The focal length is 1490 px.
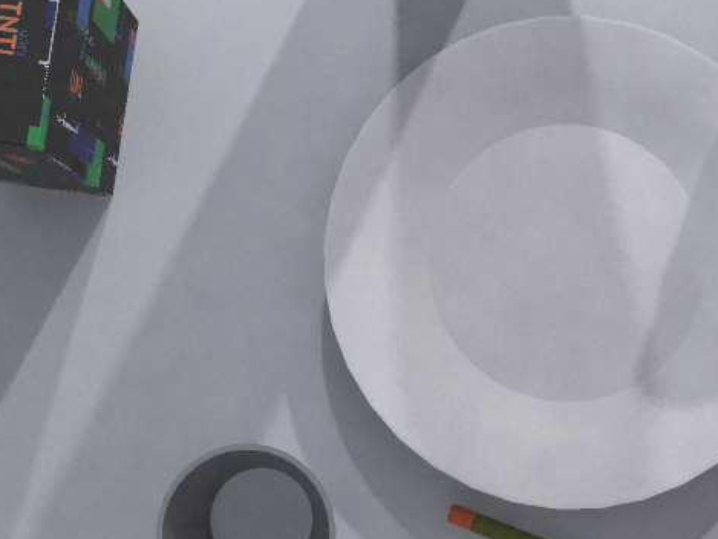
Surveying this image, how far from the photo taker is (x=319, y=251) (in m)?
0.81

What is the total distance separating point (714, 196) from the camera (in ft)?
2.60

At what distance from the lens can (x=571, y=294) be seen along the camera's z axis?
79.5 centimetres

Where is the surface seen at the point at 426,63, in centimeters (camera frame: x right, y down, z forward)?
(3.6, -10.9, 78.6)

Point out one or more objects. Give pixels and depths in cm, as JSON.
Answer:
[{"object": "box", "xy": [22, 54], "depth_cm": 64.8}, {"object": "cup", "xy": [245, 533], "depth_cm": 79.0}, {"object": "plate", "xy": [571, 262], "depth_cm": 79.6}]

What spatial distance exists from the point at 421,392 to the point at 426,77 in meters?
0.17

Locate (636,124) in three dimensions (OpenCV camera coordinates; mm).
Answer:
(149, -78, 799)

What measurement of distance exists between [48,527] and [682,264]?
1.196 feet

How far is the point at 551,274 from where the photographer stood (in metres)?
0.80

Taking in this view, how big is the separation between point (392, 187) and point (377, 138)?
0.090 feet

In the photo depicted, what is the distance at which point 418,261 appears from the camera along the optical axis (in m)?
0.80

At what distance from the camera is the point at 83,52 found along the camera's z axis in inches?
27.64

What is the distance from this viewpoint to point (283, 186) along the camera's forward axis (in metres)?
0.81

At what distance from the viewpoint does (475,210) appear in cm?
80.0

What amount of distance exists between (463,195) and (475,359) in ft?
0.29
